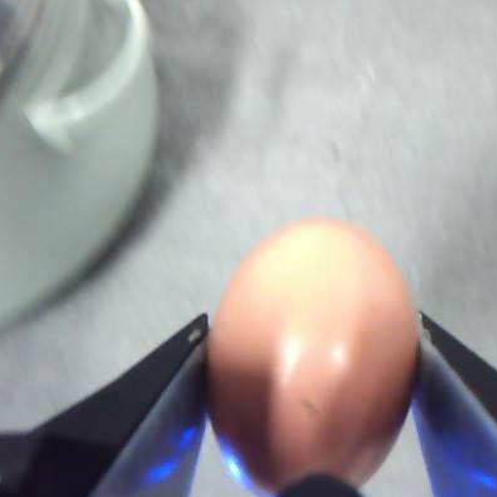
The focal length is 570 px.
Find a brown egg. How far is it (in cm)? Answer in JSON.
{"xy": [314, 340], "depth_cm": 9.9}
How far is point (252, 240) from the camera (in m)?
0.33
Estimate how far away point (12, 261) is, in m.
0.26
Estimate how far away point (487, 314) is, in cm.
29.9
